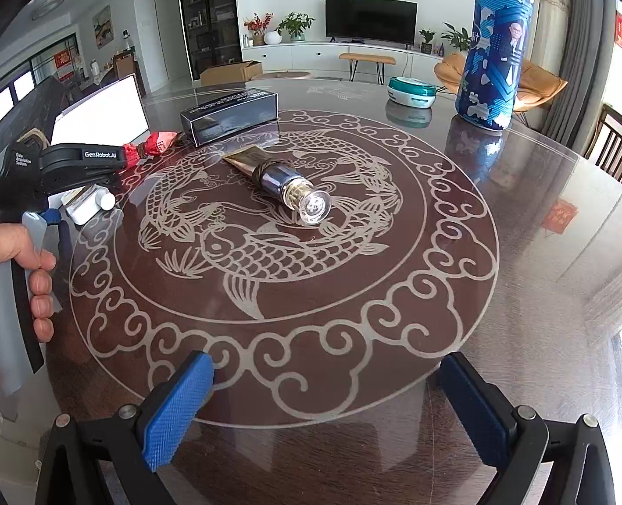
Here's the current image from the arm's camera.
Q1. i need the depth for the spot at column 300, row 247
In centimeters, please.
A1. 15.7 centimeters.

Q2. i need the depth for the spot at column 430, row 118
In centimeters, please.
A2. 30.3 centimeters.

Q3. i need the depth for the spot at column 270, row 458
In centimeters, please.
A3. 8.5 centimeters.

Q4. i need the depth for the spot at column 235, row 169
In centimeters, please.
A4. 22.1 centimeters.

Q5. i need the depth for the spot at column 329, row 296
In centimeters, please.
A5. 13.5 centimeters.

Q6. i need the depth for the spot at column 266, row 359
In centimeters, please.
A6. 11.4 centimeters.

